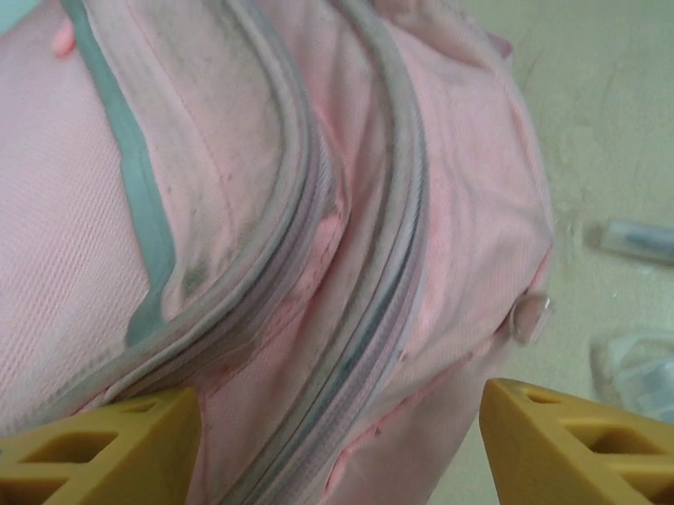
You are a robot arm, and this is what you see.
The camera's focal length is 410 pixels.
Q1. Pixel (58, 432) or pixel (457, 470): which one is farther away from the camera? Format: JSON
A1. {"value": "pixel (457, 470)"}

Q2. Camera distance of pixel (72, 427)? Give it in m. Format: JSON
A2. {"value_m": 0.072}

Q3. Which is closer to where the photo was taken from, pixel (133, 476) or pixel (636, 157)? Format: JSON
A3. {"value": "pixel (133, 476)"}

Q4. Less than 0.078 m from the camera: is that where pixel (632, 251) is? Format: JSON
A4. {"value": false}

